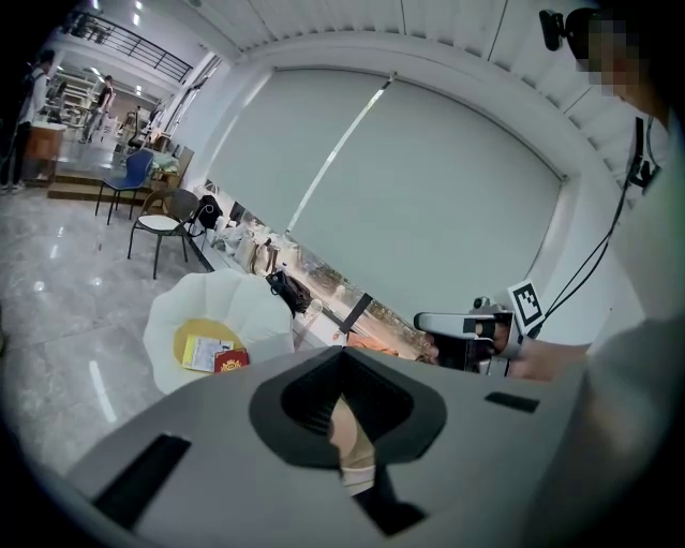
**Question:** Quick check: how far is the surface at (371, 313) from the surface at (287, 285) in centimetres?
**Answer:** Somewhere around 83 cm.

**Question:** Give the depth of the surface at (287, 285) relative to the camera. I need it in centimetres.
**Answer:** About 97 cm.

**Question:** Of the surface at (397, 327) and the surface at (266, 230), which has the smaller depth?
**Answer:** The surface at (397, 327) sits closer.

**Question:** The surface at (247, 147) to the surface at (282, 289), how far in centimetres?
**Answer:** I get 170 cm.

